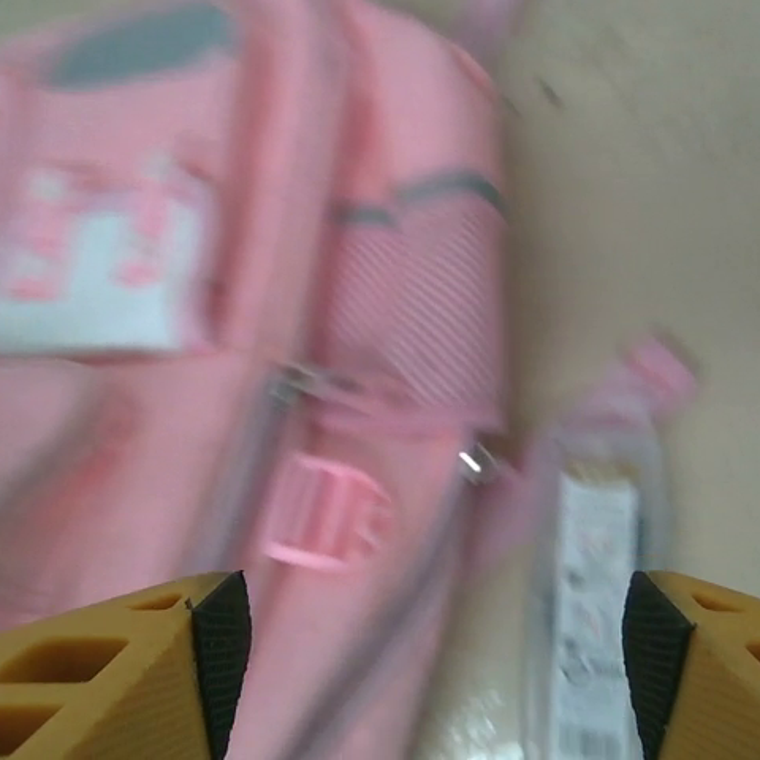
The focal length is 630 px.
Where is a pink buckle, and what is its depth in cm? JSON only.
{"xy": [331, 513], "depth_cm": 19.5}
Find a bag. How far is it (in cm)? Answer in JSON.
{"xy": [216, 217], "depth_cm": 22.6}
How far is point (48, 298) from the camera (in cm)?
24.2
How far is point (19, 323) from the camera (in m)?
0.246
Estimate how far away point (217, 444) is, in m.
0.194
